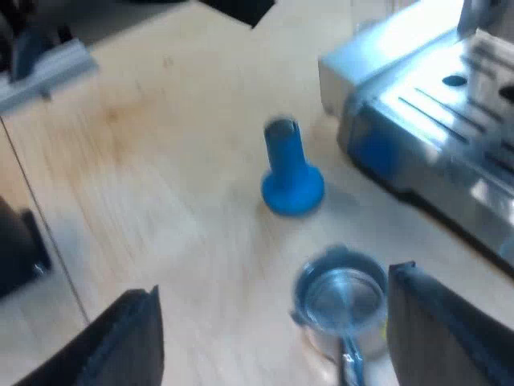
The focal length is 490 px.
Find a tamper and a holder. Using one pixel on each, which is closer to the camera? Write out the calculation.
Tamper: pixel (291, 173), depth ≈ 35.3 cm
Holder: pixel (341, 301), depth ≈ 30.7 cm
Comparison: 30.7 < 35.3
Closer: holder
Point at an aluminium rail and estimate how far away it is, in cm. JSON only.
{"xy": [48, 68], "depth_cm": 54.8}
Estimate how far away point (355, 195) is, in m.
0.39
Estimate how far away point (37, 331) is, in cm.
35.7
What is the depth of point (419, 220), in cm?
35.9
